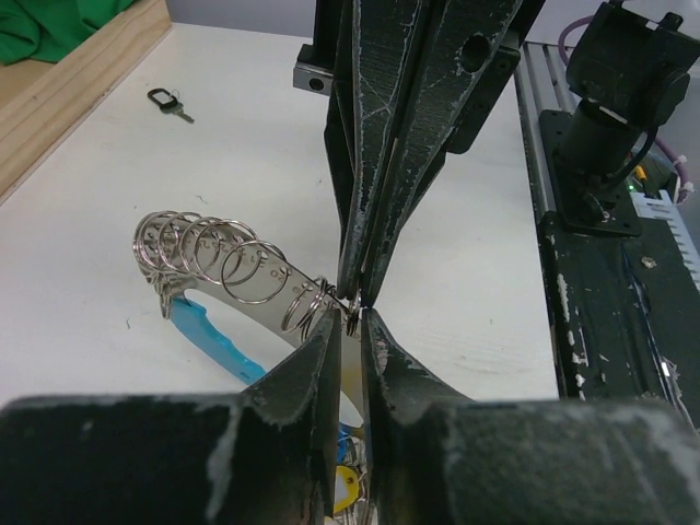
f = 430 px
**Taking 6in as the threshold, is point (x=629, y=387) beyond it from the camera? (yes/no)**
yes

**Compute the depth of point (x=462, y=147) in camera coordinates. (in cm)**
Approximately 17.6cm.

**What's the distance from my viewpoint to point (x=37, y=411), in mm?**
Close to 33mm.

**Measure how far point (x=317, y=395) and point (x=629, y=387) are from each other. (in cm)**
Approximately 29.4cm.

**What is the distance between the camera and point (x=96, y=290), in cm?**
Close to 32.1cm.

